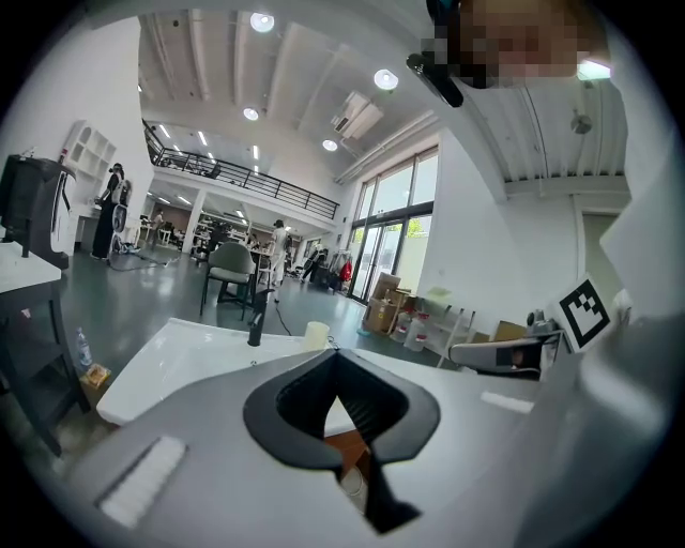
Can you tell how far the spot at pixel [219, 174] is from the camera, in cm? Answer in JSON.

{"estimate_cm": 504.7}

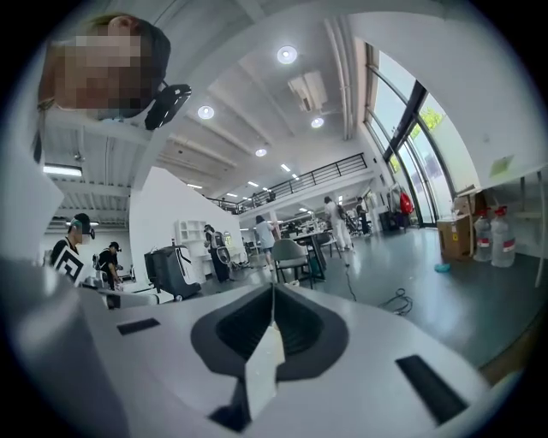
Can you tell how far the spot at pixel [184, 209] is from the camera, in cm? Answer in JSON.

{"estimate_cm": 357.0}

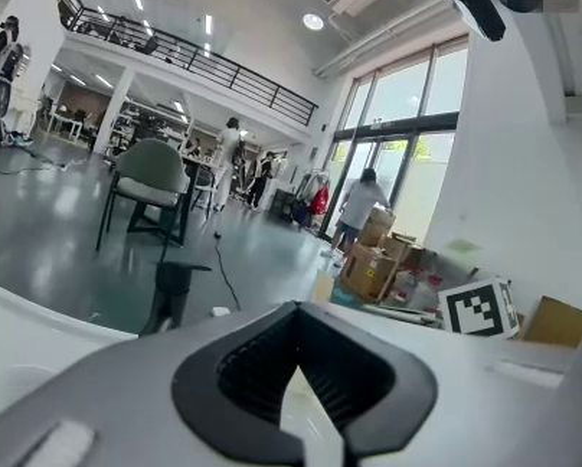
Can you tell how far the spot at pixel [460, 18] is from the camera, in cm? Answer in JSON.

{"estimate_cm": 199.0}

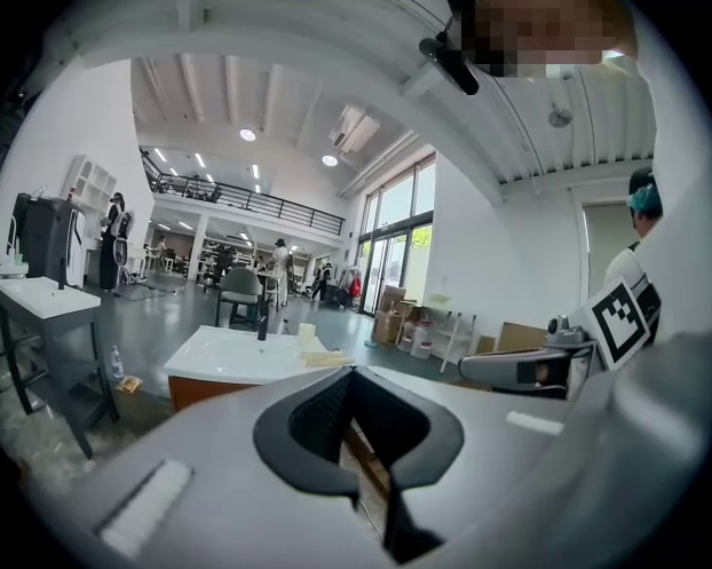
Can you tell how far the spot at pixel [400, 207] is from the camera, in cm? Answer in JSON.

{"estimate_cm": 466.0}

